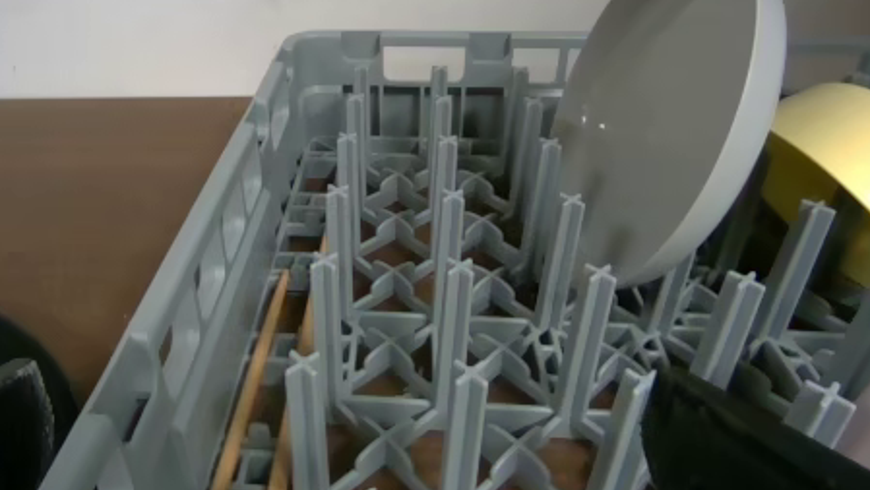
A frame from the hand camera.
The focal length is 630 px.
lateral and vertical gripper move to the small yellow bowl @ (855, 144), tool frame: 0.221 m to the right; 0.033 m down.
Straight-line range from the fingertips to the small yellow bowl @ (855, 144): 0.286 m.
